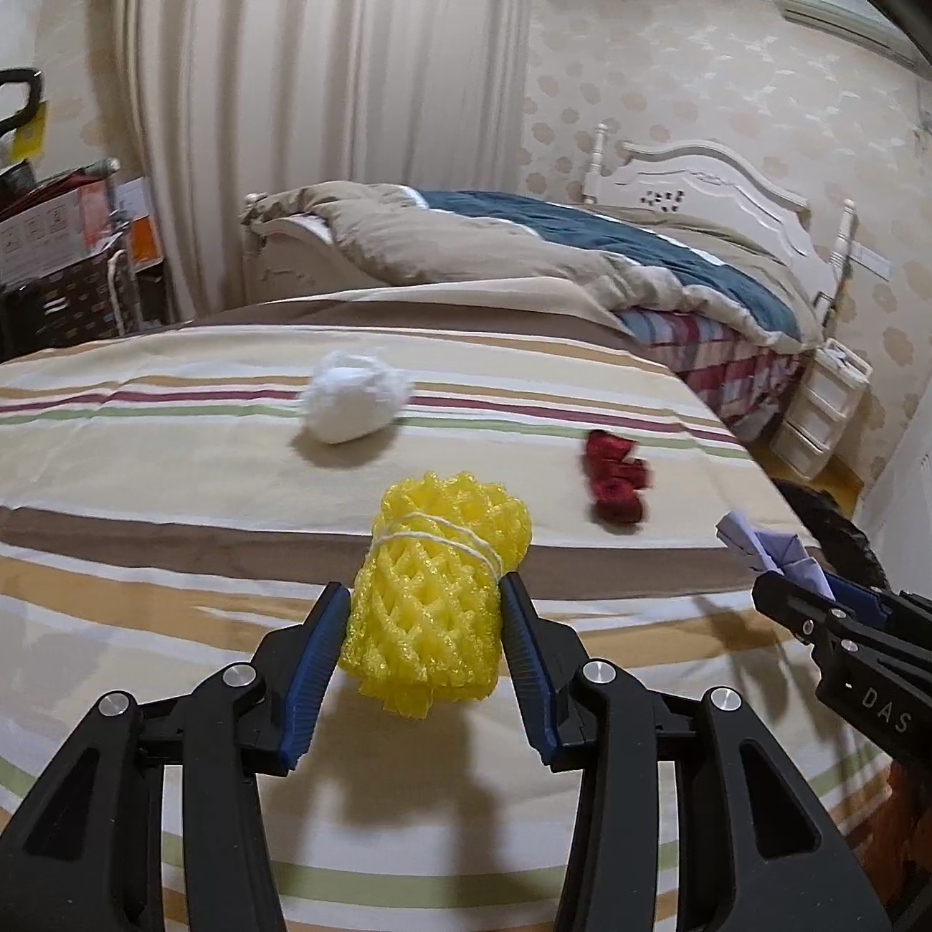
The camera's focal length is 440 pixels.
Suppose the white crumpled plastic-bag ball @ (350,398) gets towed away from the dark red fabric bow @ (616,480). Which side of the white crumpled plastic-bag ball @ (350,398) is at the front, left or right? left
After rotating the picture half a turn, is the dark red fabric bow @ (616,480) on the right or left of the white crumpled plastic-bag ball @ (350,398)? left
